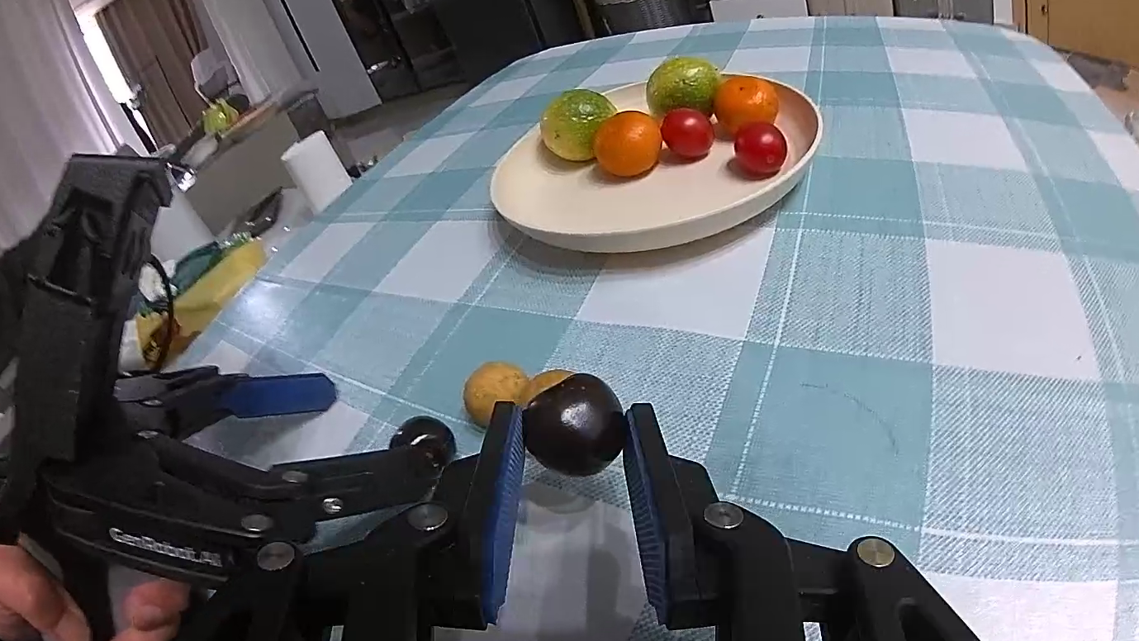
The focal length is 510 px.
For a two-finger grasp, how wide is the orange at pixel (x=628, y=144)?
1.6 inches

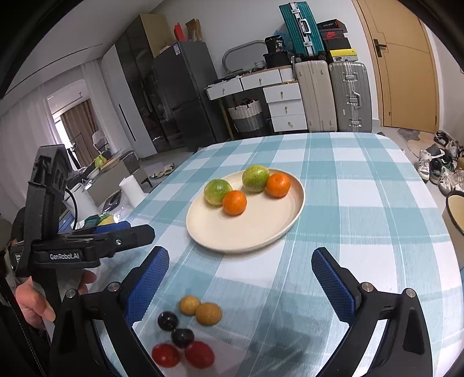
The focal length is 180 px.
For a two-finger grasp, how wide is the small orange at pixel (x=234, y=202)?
1.5 inches

